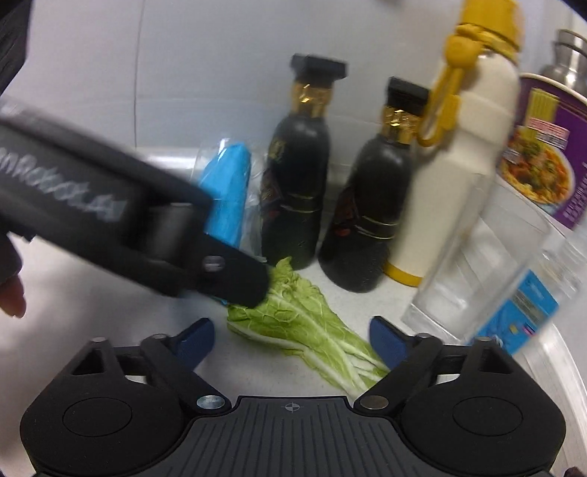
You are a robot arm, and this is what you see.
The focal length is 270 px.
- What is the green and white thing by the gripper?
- a leafy vegetable piece
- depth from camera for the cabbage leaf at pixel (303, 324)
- The cabbage leaf at pixel (303, 324) sits about 162 millimeters away.
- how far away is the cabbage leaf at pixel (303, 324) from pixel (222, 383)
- ~60 millimeters
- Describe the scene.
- A black gripper reaches over a pale surface towards a piece of leafy green vegetable. Behind it are two dark bottles with gold necks, a white bottle with a yellow cap, a clear container and a purple package with a food picture. Something bright blue stands to the left of the dark bottles.
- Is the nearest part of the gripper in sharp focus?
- no, it is blurry
